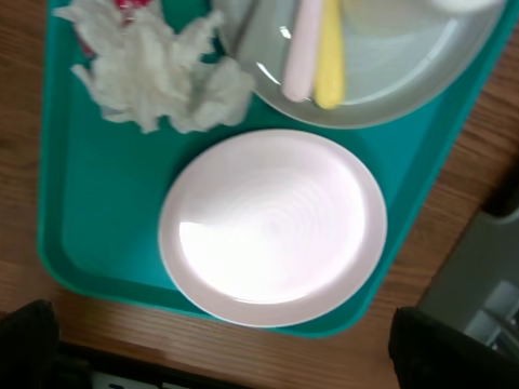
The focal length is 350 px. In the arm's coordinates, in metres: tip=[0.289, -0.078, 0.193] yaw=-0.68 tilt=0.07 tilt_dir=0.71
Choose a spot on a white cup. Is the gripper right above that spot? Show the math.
White cup: pixel (378, 16)
Spot straight below the gripper: (221, 147)
Gap right in the image ≈ 0.096 m
Gap up in the image ≈ 0.089 m
Image right, in the arm's axes = (cos(yaw), sin(yaw)) = (cos(-0.68), sin(-0.68)) = (0.778, -0.629)
Image up, in the arm's axes = (-sin(yaw), cos(yaw)) = (0.629, 0.778)
Move = gap right × image right + gap up × image up = 0.096 × (0.778, -0.629) + 0.089 × (0.629, 0.778) = (0.131, 0.009) m
Goal = tip + move = (0.289, -0.078) + (0.131, 0.009) = (0.420, -0.069) m
Length of the move = √(0.131² + 0.009²) = 0.131 m
Lined up (within 0.02 m)? 0.131 ≥ 0.02, so no
